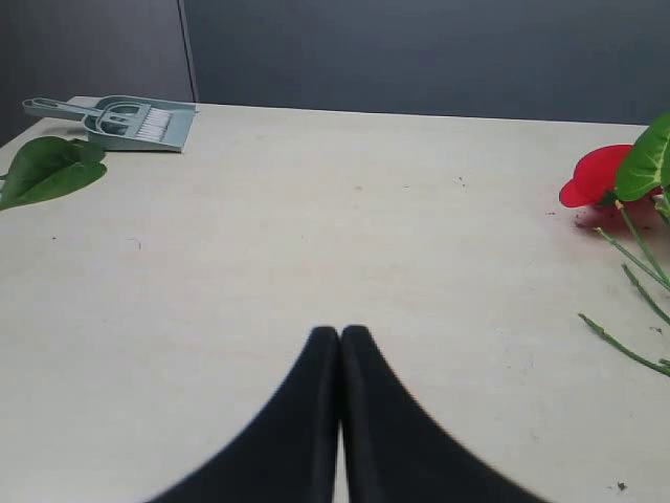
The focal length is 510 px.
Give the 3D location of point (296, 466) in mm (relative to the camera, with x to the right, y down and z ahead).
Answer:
(-5, 30, 65)

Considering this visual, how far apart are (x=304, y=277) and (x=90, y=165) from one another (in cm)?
28.3

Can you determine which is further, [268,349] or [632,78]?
[632,78]

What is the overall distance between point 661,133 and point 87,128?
1.773 ft

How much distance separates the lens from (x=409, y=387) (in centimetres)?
31.2

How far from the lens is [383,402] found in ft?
0.271

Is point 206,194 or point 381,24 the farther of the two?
point 381,24

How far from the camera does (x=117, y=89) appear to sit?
0.870 m

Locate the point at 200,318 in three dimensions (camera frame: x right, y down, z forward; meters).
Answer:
(-0.092, 0.062, 0.356)

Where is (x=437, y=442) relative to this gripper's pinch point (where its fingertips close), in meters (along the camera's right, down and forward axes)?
(0.013, -0.002, -0.048)

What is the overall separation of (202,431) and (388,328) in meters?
0.135

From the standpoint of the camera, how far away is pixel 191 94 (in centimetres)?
92.5

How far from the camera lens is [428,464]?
0.065 metres

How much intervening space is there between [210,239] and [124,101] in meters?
0.315

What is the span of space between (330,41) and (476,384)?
2.097 ft

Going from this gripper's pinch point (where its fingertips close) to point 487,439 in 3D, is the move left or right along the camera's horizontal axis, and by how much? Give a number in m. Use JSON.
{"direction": "right", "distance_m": 0.083}

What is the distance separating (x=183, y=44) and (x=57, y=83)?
209 millimetres

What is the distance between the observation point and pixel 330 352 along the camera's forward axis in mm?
101

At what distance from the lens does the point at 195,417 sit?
0.292m

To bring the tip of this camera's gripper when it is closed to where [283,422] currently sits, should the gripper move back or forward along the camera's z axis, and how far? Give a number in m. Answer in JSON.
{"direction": "back", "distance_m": 0.042}

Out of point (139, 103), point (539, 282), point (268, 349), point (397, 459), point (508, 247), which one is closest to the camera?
point (397, 459)

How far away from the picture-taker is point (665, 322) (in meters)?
0.361

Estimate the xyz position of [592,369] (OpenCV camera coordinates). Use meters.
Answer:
(0.162, 0.088, 0.326)

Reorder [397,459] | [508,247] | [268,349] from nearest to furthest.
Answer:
[397,459] → [268,349] → [508,247]

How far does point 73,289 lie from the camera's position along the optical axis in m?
0.378

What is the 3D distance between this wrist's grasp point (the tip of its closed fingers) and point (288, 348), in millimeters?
222
